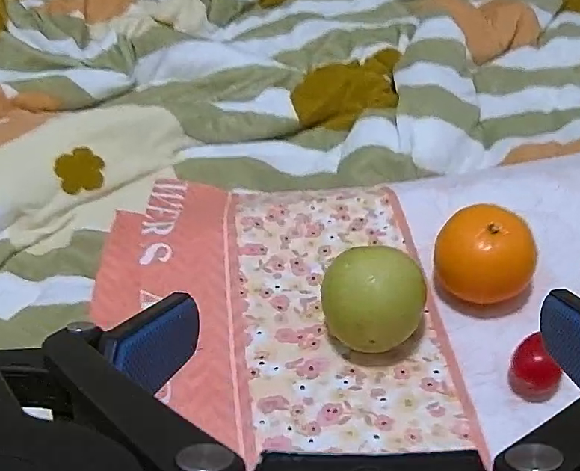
Q: need distance the big orange located at [485, 253] to the green apple located at [373, 298]
A: Looks like 6.7 cm.
Q: Roughly how far is the surface at [114, 1] from the surface at [362, 12] in the actual scene?
A: Best guess: 47.8 cm.
Q: depth of the green apple located at [373, 298]
A: 27.0 cm.
